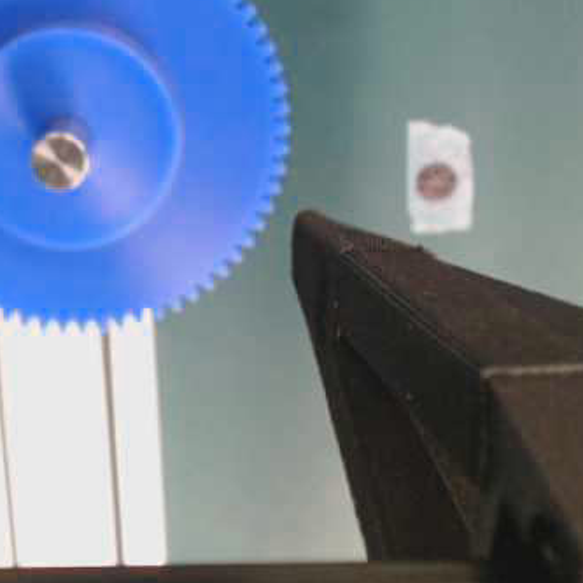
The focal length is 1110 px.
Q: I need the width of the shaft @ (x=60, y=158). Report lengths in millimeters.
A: 13 mm
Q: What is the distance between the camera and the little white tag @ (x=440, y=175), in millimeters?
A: 317 mm
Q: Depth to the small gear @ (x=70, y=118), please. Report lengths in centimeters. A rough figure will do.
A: 25 cm
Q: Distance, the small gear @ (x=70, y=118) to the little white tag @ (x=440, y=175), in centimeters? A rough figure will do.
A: 12 cm
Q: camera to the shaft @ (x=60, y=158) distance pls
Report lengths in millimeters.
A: 233 mm
